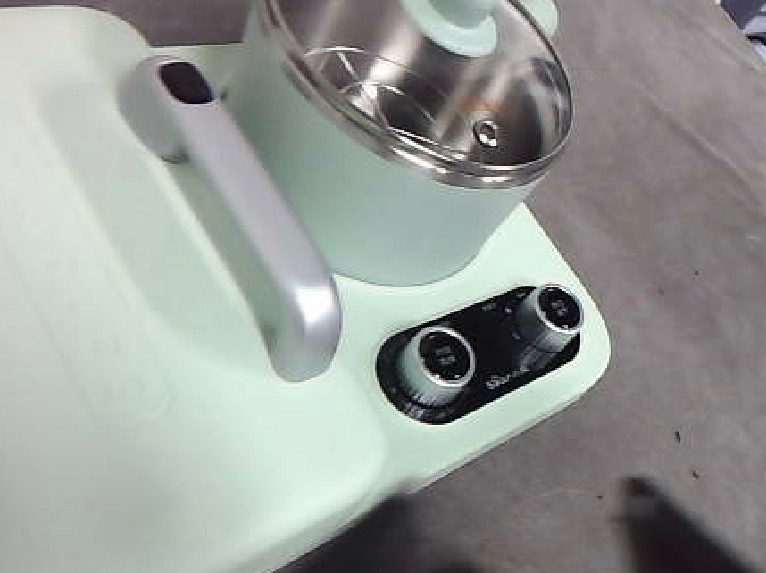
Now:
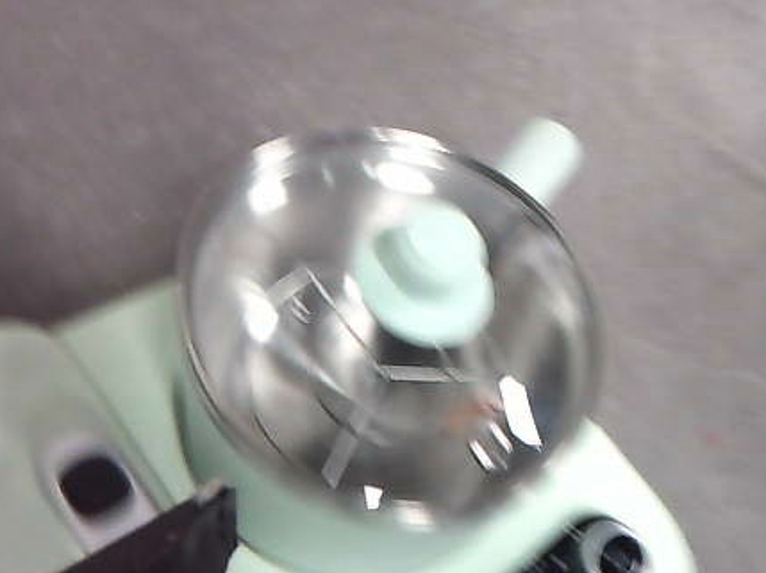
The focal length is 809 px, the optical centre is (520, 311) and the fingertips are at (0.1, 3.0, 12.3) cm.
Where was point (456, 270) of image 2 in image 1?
out of view
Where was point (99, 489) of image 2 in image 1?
[188, 86]
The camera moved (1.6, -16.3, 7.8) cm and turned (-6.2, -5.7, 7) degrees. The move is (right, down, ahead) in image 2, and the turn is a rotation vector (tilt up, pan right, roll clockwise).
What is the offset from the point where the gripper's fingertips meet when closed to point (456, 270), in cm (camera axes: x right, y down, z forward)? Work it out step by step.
Match in image 1: out of view, so can't triangulate
Estimated depth ≈ 27.3 cm
Right of the camera = (x − centre x) × depth / focal length = (456 − 520) × 27.3 / 809 = -2.2 cm
Down from the camera = (y − centre y) × depth / focal length = (270 − 311) × 27.3 / 809 = -1.4 cm
Offset = (right, down, depth) − fingertips = (-2.2, -1.4, 27.3) − (0.1, 3.0, 12.3) = (-2.3, -4.4, 15.0) cm
Would the fingertips close on that exact spot? no
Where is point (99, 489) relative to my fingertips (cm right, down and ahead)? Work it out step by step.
Match in image 1: (188, 86)
Lens distortion: small
Corrected for the turn = (188, 86) rotated by (6.2, 5.7, -7) degrees = (239, 37)
Parallax in y = 37 − 489 = -452 px
Pixels from centre = 37 − 311 = -274 px
Depth = (focal length × move down − pixels from centre × move ahead) / parallax = (809 × (-16.3) − (-274) × 7.8) / (-452) = (-13186.7 − (-2137.2)) / (-452) = -11049.5 / (-452) = 24.4 cm
Right of the camera = (x − centre x) × depth / focal length = (99 − 520) × 24.4 / 809 = -12.7 cm
Down from the camera = (y − centre y) × depth / focal length = (489 − 311) × 24.4 / 809 = 5.4 cm
Offset = (right, down, depth) − fingertips = (-12.7, 5.4, 24.4) − (0.1, 3.0, 12.3) = (-12.8, 2.4, 12.1) cm
Would the fingertips close on that exact spot? no
